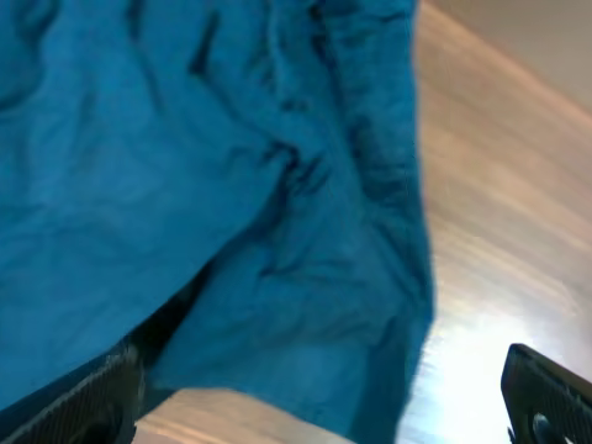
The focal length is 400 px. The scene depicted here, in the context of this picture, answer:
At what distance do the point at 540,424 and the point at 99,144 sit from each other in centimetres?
23.9

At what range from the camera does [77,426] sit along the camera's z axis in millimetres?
75

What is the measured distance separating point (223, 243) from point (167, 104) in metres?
0.091

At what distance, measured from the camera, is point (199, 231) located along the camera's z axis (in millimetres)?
250

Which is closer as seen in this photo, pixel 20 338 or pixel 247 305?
pixel 20 338

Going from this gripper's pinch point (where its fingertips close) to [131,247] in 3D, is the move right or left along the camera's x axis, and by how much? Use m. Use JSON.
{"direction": "left", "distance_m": 0.101}

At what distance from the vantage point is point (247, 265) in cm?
28.3

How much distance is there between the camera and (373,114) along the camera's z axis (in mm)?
366

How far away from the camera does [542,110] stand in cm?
48.3

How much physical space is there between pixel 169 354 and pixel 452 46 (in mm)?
445

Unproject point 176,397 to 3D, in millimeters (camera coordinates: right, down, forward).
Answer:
(-102, 152, 354)

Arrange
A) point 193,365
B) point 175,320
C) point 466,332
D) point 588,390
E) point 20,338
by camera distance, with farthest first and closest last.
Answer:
point 466,332 → point 193,365 → point 175,320 → point 20,338 → point 588,390

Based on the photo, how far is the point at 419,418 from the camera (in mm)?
400

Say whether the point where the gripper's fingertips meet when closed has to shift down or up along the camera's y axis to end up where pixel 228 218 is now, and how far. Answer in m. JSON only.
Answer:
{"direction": "up", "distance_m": 0.036}

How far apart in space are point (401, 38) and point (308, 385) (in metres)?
0.335

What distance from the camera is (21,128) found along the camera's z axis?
0.221m

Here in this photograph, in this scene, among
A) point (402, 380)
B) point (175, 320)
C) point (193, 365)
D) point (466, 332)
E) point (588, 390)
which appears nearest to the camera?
point (588, 390)

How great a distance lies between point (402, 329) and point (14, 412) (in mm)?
363

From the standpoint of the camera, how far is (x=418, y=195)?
39.7 cm

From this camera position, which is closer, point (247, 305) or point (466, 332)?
point (247, 305)

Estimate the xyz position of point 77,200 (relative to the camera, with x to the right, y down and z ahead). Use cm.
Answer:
(-12.1, -1.2, 23.0)

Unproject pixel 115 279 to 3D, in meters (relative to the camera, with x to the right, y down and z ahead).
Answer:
(-0.103, 0.033, 0.237)

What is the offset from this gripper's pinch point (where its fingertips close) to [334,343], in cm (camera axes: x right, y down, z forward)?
(3.0, 7.7, 27.0)

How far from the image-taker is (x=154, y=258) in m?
0.242

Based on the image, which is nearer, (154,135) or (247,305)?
(154,135)

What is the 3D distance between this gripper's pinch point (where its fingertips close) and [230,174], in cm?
18.1
